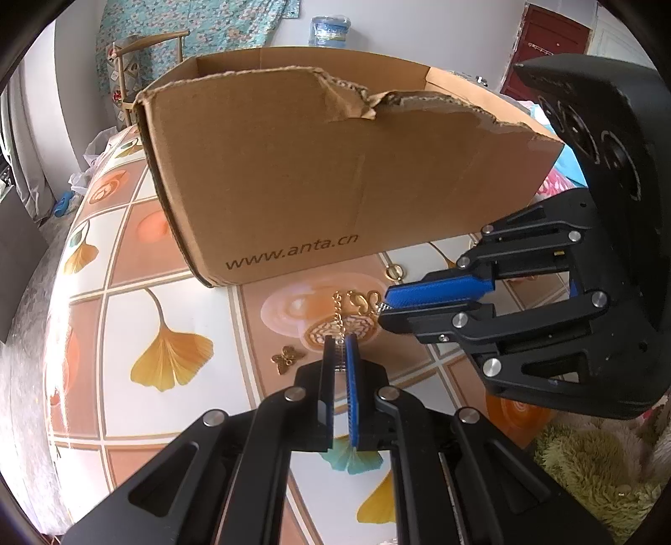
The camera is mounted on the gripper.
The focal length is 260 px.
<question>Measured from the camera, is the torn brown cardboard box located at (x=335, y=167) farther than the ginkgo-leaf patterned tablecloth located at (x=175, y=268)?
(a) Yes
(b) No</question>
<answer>b</answer>
